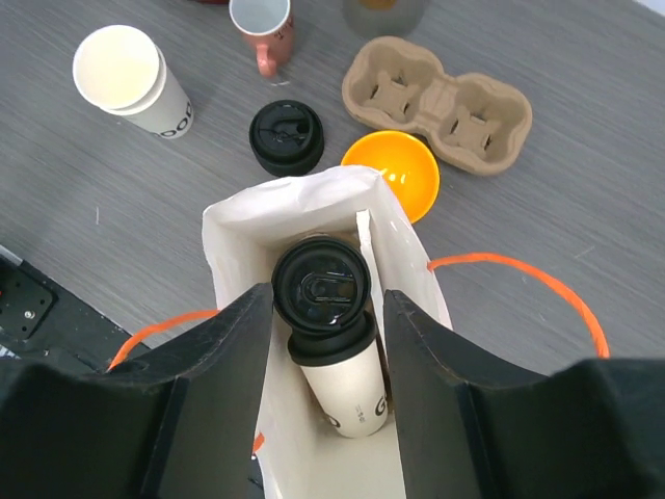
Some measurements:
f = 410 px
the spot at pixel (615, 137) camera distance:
50.1 cm
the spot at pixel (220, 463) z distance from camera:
8.5 cm
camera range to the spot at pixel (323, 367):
35.9 cm
